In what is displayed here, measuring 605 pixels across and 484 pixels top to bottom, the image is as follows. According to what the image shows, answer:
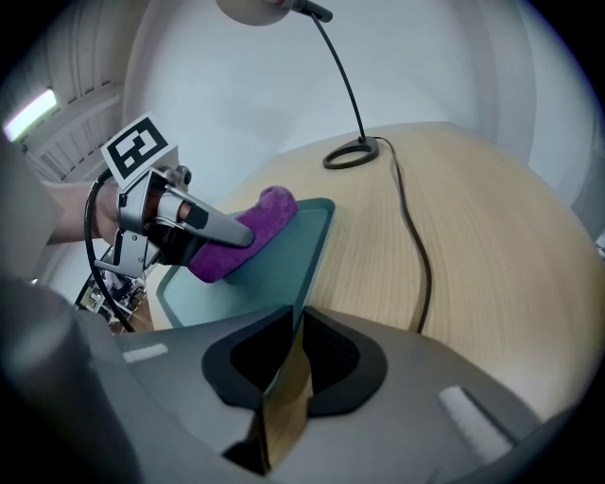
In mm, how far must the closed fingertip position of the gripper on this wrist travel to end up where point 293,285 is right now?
33

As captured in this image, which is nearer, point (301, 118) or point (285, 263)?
point (285, 263)

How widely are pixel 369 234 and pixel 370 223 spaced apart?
0.02 m

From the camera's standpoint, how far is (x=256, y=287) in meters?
0.15

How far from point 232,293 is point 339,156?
1.352ft

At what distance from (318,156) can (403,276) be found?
47.1cm

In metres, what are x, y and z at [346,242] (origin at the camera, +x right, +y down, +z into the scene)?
(0.048, 0.003, 0.153)

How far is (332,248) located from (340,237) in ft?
0.06

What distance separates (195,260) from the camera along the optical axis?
140 mm

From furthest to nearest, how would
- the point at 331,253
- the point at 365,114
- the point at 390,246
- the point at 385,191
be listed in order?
the point at 365,114 > the point at 385,191 > the point at 331,253 > the point at 390,246

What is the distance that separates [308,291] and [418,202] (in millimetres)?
169

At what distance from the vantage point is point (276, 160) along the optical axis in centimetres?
73.2

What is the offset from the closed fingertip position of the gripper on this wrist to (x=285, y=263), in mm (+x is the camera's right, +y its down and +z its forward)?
(-13, -26, 56)

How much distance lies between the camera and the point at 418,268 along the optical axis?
0.10 meters

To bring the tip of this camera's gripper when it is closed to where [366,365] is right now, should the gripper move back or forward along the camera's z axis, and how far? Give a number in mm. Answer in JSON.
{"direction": "back", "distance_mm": 66}

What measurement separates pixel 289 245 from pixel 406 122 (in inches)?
31.11

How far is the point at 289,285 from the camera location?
0.458 ft

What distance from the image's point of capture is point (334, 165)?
0.31 m

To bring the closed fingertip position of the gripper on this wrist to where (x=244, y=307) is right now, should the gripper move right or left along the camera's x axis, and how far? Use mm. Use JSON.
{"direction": "left", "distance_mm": 57}

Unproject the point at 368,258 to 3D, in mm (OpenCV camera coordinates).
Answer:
(62, 18, 128)

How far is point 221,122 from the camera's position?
0.81 m

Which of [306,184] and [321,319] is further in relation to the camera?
[306,184]

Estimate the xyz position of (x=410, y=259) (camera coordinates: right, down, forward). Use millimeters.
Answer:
(96, 17, 109)

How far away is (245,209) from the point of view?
0.36 metres

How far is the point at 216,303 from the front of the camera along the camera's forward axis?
0.15m

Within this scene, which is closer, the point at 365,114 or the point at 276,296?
the point at 276,296

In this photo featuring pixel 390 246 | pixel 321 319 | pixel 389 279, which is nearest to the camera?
pixel 321 319
